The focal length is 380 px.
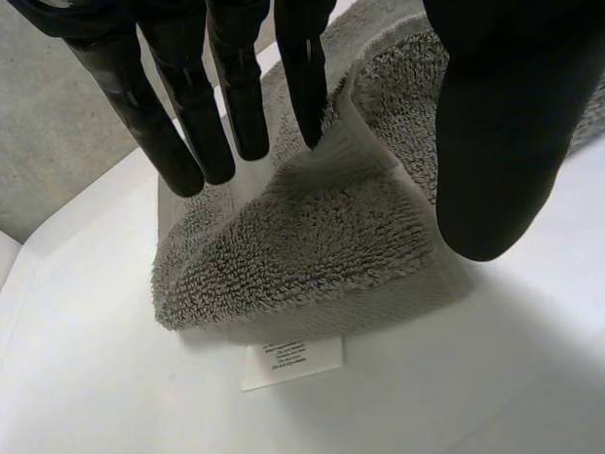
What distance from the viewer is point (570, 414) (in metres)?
0.100

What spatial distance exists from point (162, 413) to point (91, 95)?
0.470 m

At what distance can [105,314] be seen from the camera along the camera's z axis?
0.256m

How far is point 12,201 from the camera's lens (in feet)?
1.688

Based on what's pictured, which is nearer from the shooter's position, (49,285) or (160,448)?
(160,448)

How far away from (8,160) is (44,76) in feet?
0.392

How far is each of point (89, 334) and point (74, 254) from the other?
0.508ft

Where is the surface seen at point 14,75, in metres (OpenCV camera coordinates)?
(-0.344, -0.181, 0.455)

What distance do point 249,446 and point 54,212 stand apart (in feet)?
1.760

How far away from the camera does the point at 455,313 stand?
13.3 centimetres

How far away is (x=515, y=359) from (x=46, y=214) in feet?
1.991

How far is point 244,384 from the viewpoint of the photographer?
0.517 feet

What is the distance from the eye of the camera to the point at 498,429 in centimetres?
10.5

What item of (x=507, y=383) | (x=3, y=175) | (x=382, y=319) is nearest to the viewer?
(x=507, y=383)

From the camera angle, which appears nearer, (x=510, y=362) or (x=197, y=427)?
(x=510, y=362)

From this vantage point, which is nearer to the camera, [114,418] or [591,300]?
[591,300]

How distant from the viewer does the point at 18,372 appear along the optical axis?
0.855ft

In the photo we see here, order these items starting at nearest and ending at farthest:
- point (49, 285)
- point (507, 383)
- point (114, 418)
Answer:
point (507, 383)
point (114, 418)
point (49, 285)

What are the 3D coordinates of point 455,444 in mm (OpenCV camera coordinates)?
(44, 62, 107)

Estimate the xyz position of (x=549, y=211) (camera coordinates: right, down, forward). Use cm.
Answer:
(9.2, -0.6, 14.2)

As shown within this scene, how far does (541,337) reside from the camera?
115mm

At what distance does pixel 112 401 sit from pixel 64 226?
347mm

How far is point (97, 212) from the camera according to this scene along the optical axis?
431mm
